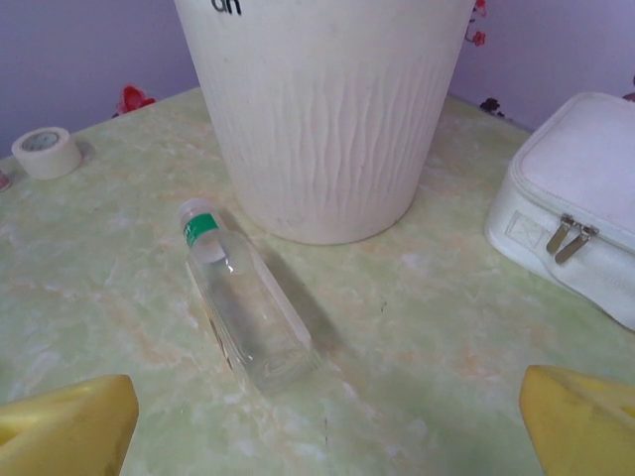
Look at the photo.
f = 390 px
### How far is the white case near (573, 168) displaced sideways from the gripper fingers? Use centimeters.
Right by 22.9 cm.

### How far is the white-capped bottle near (263, 336) laterally from where the fingertips are? Use centimeters.
Left by 5.2 cm.

### How far must the jaws travel forward to reach the level of the white-capped bottle near (263, 336)? Use centimeters.
20.2 cm.

### Could you estimate how far the white case near (573, 168) is from the camera? Use centimeters.
34.8 cm.

